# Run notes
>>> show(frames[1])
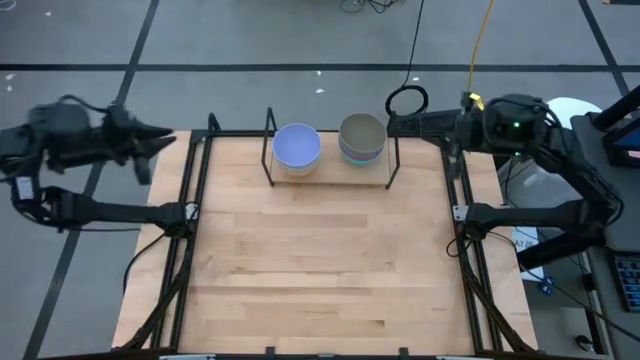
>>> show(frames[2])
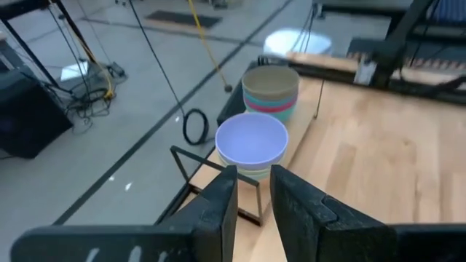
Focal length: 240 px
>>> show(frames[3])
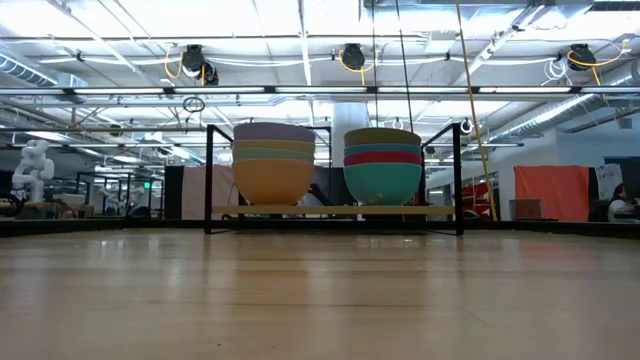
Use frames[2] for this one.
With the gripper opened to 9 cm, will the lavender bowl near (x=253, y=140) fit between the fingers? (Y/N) N.
